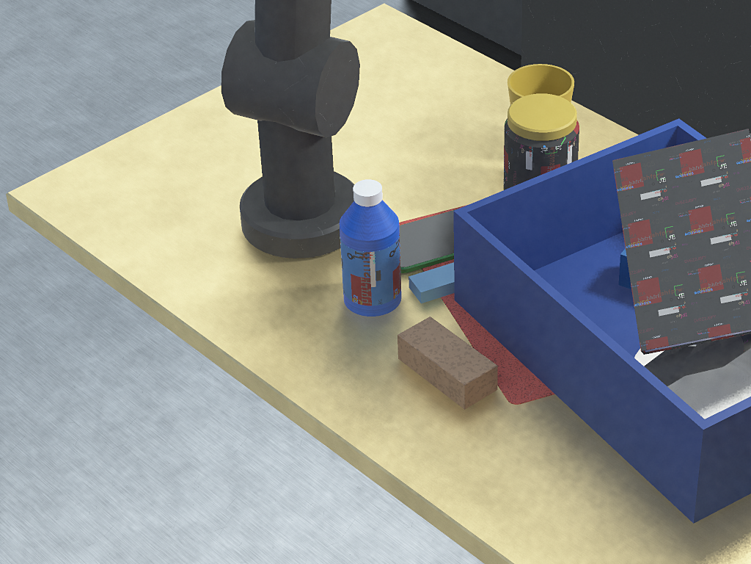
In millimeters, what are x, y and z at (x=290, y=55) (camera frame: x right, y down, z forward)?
(-89, -237, 1949)

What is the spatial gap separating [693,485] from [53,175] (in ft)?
2.958

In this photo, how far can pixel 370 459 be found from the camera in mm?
1824

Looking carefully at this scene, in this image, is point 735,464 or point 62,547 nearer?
point 735,464

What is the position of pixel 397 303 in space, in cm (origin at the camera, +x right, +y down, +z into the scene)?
(2.3, 2.3, 200.2)

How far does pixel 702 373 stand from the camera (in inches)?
74.50

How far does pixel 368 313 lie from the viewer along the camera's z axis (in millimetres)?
1991

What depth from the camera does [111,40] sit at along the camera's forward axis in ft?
14.021

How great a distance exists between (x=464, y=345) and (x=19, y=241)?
1964 mm

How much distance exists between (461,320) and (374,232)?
0.463 feet

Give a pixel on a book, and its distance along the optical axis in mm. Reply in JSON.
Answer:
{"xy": [689, 240], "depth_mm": 1825}

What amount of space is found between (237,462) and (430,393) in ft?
4.363

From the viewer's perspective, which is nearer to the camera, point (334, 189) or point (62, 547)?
point (334, 189)

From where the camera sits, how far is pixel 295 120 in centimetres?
197.1

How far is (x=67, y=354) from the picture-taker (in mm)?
3414

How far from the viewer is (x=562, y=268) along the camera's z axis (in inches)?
80.33

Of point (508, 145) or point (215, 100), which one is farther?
point (215, 100)

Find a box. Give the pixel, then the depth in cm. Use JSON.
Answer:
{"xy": [447, 362], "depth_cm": 187.9}

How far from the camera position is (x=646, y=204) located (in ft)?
6.077
